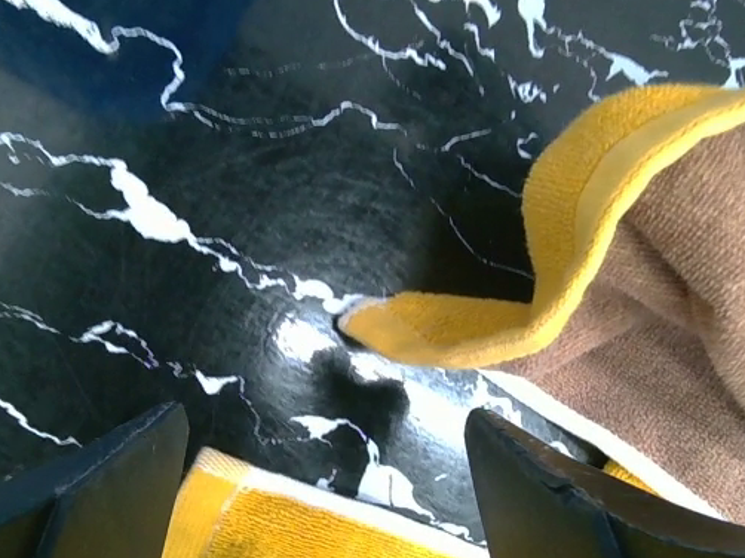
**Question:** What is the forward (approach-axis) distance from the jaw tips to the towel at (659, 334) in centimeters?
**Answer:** 3.3 cm

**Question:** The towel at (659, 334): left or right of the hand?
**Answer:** Right

